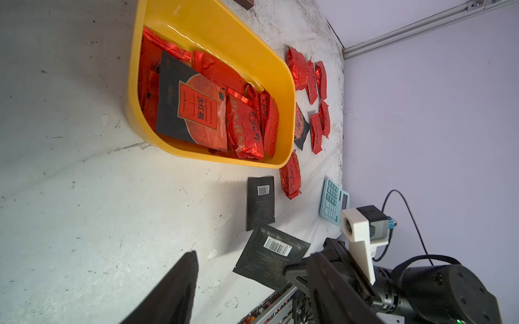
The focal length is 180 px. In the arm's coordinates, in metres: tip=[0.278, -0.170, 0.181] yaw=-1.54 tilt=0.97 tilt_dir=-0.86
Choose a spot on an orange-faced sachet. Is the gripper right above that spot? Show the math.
Orange-faced sachet: pixel (194, 111)
Going straight down, the gripper lands at: (145, 216)
Gap right in the picture ≈ 0.024 m
Gap up in the picture ≈ 0.104 m
Picture right, in the arm's axes = (cos(yaw), sin(yaw)) = (cos(-1.54), sin(-1.54)) = (0.031, -1.000)
Picture up, in the arm's axes = (-sin(yaw), cos(yaw)) = (1.000, 0.031)
Move = gap right * picture right + gap up * picture up = 0.024 * (0.031, -1.000) + 0.104 * (1.000, 0.031) = (0.105, -0.021) m
Target = tip + move = (0.278, -0.170) + (0.105, -0.021) = (0.383, -0.191) m
Distance to move = sqrt(0.105^2 + (-0.021)^2) = 0.107 m
Lined up (within 0.02 m)? 0.107 >= 0.02, so no
